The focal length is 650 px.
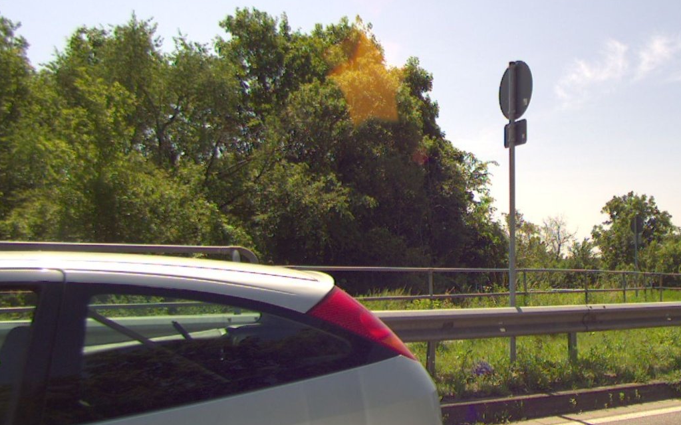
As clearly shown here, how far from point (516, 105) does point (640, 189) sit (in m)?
62.6

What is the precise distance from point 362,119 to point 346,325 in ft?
68.8

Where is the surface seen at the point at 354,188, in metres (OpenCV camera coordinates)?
(0.49, -0.75, 21.41)

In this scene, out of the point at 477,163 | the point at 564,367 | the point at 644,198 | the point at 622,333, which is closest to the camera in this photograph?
the point at 564,367

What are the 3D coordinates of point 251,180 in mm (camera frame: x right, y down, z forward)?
(-2676, -953, 21301)

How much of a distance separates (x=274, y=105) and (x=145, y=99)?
4287 millimetres

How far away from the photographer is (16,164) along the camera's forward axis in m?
20.4

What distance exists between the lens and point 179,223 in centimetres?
1786

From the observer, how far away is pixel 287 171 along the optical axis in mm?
21579

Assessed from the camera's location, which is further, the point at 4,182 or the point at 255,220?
the point at 255,220

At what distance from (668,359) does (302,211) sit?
16.2m

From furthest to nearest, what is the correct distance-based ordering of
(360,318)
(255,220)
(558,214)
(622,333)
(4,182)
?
(558,214), (255,220), (4,182), (622,333), (360,318)

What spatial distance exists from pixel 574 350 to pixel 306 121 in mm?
16209

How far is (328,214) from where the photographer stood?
20.8 meters

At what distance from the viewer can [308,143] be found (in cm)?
2388

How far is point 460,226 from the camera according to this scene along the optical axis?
89.5 feet

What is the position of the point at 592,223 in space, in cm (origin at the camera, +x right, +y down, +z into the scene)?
(2593, 94, 6454)

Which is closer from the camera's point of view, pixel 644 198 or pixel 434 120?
pixel 434 120

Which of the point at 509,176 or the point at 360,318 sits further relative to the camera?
the point at 509,176

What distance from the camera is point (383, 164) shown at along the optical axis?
2235 centimetres

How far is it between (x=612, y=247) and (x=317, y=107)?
46828 mm

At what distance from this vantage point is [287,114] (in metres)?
23.8

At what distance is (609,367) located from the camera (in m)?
6.89
